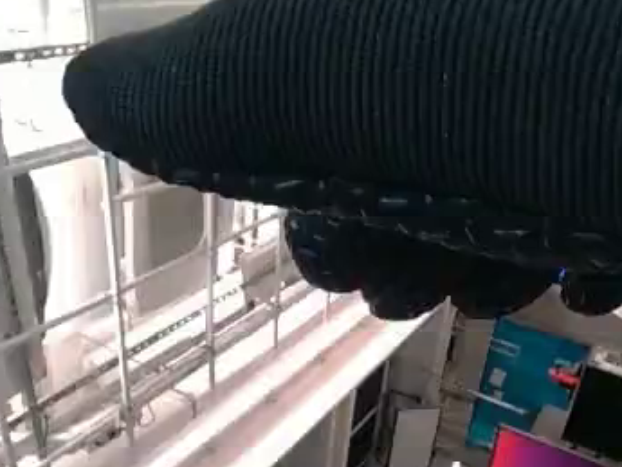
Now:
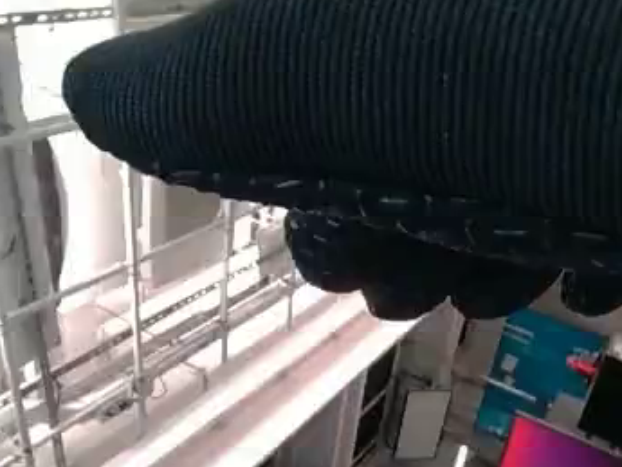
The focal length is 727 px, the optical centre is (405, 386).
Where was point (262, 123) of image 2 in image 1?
on the gripper
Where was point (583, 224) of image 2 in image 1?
on the gripper
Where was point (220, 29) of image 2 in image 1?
on the gripper
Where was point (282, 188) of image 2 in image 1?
on the gripper
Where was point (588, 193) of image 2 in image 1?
on the gripper
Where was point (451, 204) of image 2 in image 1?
on the gripper
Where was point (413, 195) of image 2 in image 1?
on the gripper
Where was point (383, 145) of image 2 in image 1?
on the gripper
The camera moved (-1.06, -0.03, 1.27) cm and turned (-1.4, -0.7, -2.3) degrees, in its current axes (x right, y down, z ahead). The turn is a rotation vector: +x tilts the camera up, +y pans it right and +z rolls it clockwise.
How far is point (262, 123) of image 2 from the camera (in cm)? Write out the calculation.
Match in image 1: it moves with the camera, so can't triangulate
Depth by eye ≈ 7.0 cm
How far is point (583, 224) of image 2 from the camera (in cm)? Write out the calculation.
Match in image 1: it moves with the camera, so can't triangulate
Depth by eye ≈ 6.4 cm
